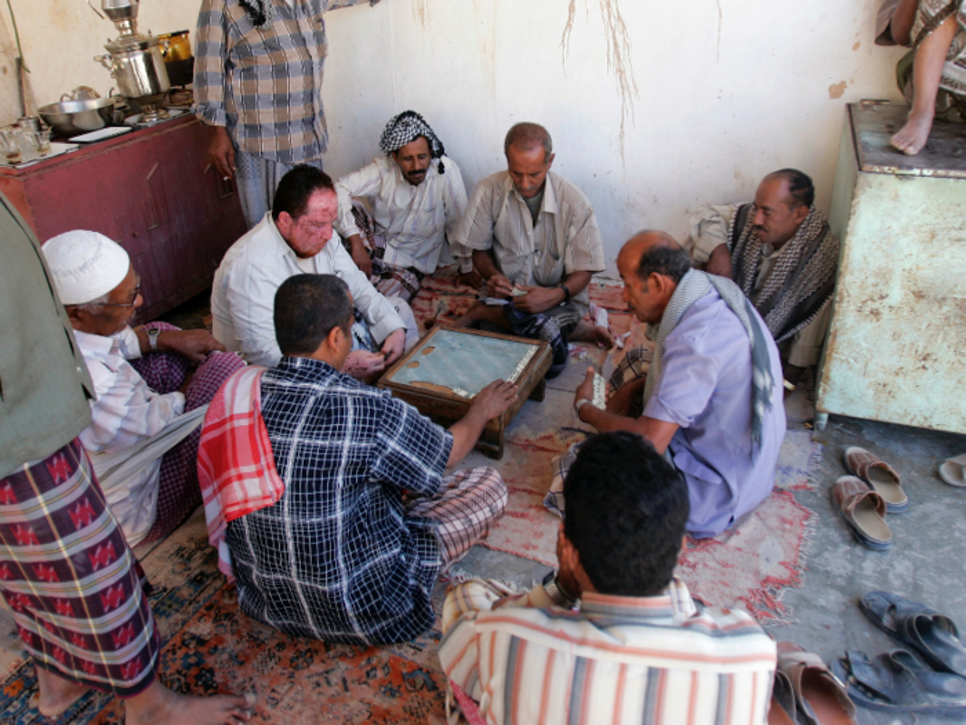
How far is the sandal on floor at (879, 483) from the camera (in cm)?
268.2
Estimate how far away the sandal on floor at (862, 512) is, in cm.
250.8
